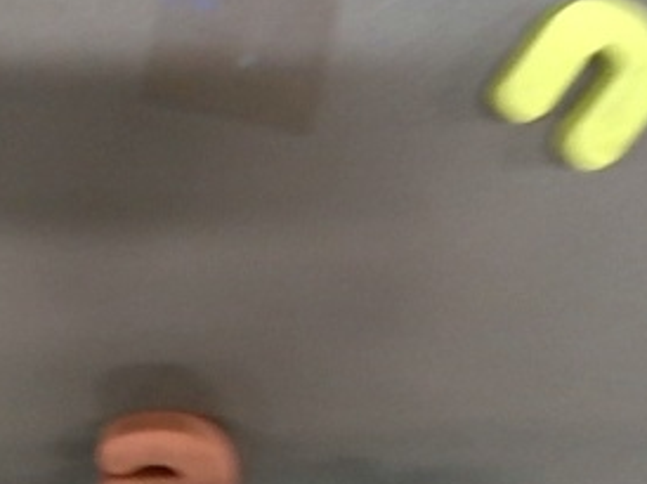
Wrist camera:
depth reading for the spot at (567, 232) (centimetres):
16.9
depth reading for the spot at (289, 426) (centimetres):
17.4
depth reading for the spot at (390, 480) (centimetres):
17.9
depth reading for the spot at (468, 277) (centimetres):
16.9
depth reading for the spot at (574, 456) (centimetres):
18.1
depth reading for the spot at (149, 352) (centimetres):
16.8
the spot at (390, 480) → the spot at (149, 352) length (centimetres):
5.2
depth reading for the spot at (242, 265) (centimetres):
16.4
